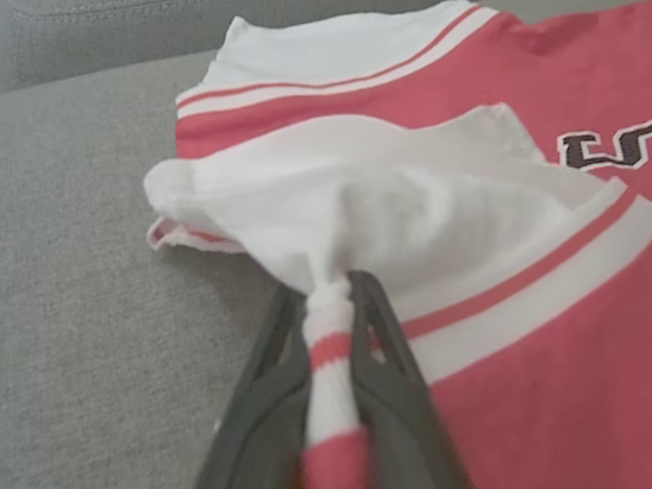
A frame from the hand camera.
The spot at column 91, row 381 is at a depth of 164 millimeters.
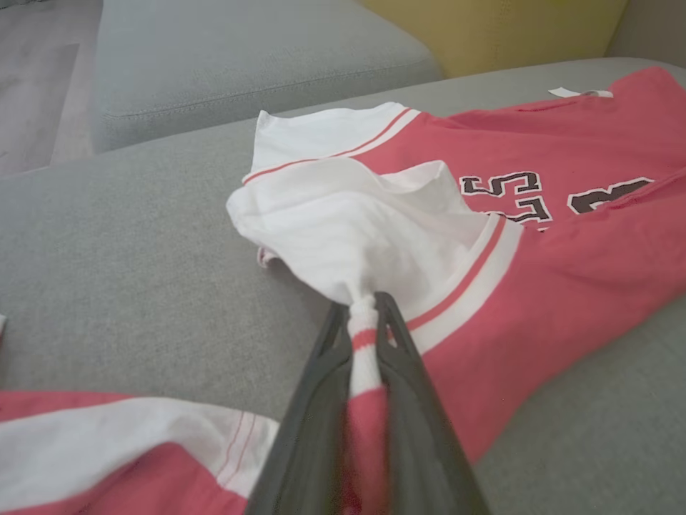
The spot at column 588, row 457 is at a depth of 138 millimeters.
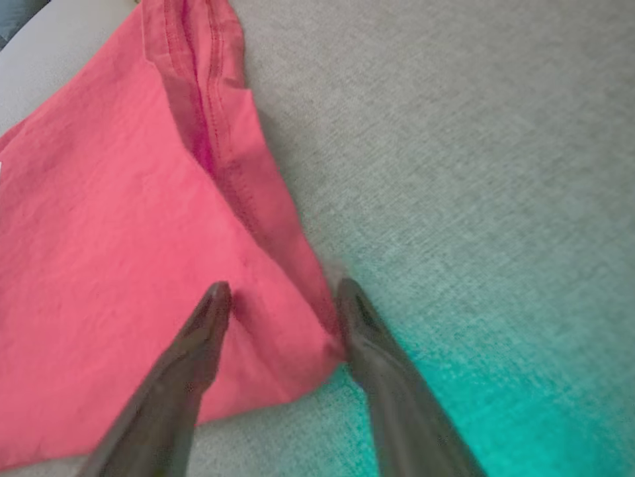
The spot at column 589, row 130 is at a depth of 95 millimeters.
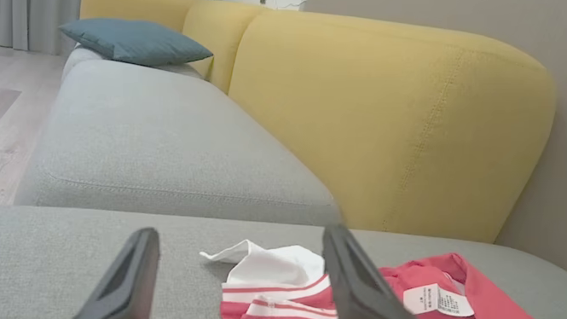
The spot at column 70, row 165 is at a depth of 610 millimeters.
